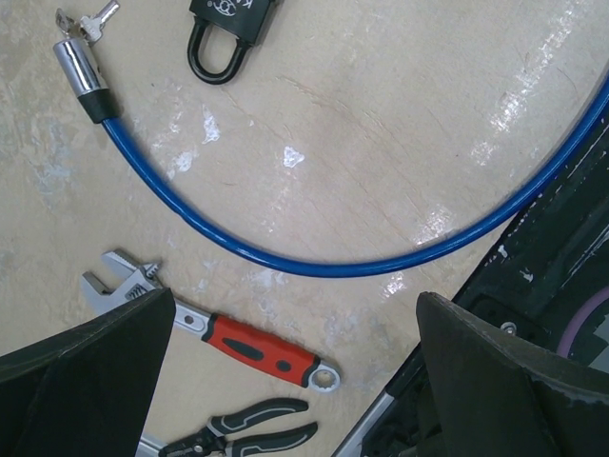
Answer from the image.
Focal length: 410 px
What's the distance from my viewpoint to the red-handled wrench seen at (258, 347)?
37.0cm
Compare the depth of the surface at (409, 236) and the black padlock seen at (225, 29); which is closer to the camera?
The black padlock seen at (225, 29)
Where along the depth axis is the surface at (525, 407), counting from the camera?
7.2cm
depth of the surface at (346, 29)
30.1cm
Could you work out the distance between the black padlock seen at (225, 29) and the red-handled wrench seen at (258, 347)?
26.2cm
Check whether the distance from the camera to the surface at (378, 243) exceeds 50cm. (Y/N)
N
